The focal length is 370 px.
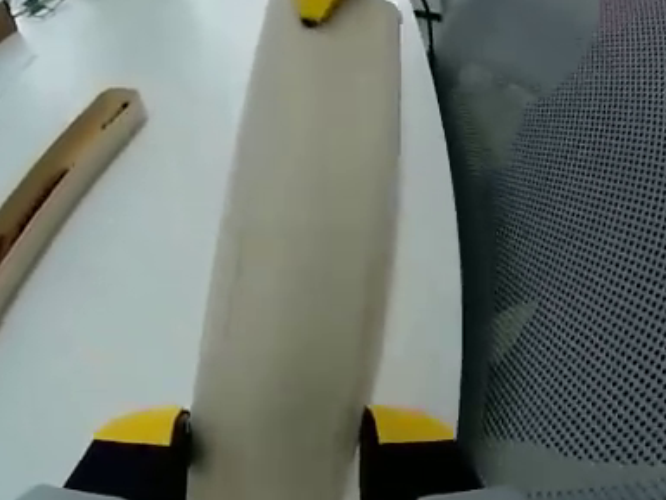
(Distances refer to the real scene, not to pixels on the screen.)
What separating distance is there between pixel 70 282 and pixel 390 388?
0.668ft

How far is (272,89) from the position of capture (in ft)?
0.375

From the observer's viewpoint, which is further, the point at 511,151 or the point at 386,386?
the point at 511,151

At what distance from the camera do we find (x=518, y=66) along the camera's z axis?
0.227 m

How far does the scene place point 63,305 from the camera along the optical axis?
183 millimetres

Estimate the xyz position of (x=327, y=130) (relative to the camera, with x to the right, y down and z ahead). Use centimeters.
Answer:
(-0.1, -3.8, 11.3)

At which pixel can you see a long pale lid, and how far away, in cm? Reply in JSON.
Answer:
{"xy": [305, 256], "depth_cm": 10.9}

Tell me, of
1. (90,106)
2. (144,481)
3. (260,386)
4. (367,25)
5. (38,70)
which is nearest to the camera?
(144,481)

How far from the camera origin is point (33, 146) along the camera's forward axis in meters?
0.260

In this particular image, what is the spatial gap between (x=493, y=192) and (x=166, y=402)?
0.243 metres

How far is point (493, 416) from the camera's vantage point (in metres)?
0.172

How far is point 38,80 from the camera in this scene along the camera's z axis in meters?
0.329

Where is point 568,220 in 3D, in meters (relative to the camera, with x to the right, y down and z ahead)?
(0.129, -0.015, 0.169)

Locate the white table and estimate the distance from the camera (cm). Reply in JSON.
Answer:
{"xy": [144, 291], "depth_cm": 19.3}

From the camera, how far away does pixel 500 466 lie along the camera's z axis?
0.487ft

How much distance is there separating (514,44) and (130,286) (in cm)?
32.7

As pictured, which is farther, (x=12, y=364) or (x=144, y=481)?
(x=12, y=364)

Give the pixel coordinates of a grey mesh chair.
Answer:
(647,256)

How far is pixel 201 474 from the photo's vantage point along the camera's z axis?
9.5cm

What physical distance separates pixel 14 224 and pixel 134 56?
0.836 feet
